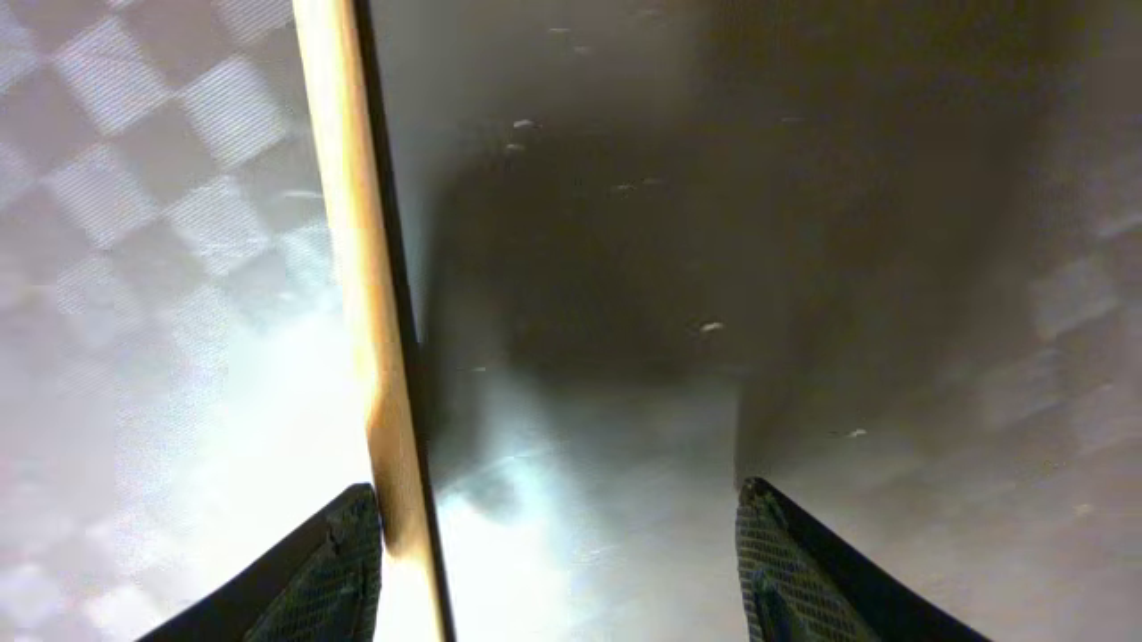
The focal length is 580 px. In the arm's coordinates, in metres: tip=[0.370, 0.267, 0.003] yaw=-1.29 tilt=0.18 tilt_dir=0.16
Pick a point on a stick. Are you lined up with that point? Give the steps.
Stick: pixel (366, 266)
Going straight down, the gripper lands at: (563, 497)
Gap right in the picture: about -0.030 m
Gap up in the picture: about 0.043 m
Picture right, in the arm's axes = (cos(yaw), sin(yaw)) = (cos(-1.29), sin(-1.29)) = (0.277, -0.961)
Picture up, in the arm's axes = (-sin(yaw), cos(yaw)) = (0.961, 0.277)
Move = gap right * picture right + gap up * picture up = -0.030 * (0.277, -0.961) + 0.043 * (0.961, 0.277) = (0.033, 0.041) m
Target = tip + move = (0.370, 0.267) + (0.033, 0.041) = (0.403, 0.308) m
Length of the move = sqrt(0.033^2 + 0.041^2) = 0.053 m
Lined up (within 0.02 m)? 0.053 >= 0.02, so no
